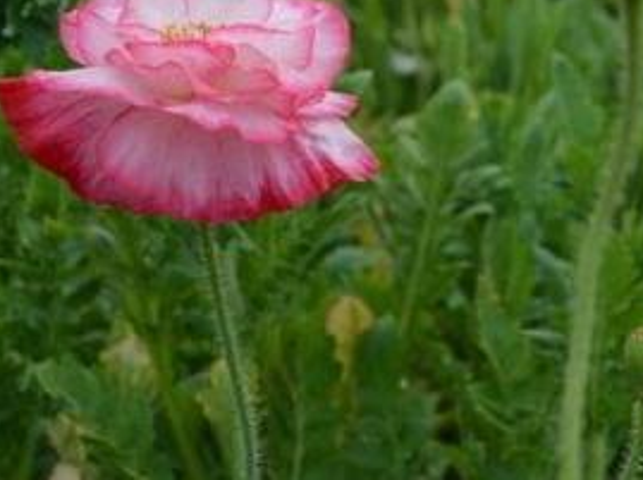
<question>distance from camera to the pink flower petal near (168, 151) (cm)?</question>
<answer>50.1 centimeters.</answer>
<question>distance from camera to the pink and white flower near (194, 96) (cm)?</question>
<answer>50.0 centimeters.</answer>
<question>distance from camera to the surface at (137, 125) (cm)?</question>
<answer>50.3 centimeters.</answer>
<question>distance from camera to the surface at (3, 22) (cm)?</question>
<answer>65.1 centimeters.</answer>
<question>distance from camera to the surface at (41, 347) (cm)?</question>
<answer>70.4 centimeters.</answer>
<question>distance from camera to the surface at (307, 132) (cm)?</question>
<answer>51.2 centimeters.</answer>
